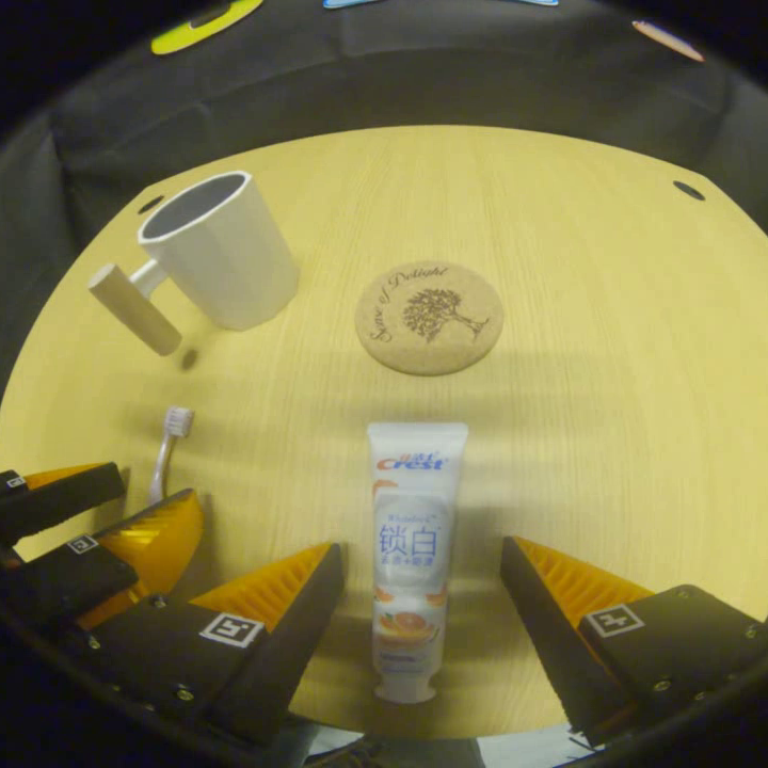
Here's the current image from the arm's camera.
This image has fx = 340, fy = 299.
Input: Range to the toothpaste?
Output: 15.1 centimetres
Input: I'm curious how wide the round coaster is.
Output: 8.5 centimetres
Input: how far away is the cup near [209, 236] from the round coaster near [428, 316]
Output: 13.0 centimetres
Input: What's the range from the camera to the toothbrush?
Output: 17.3 centimetres
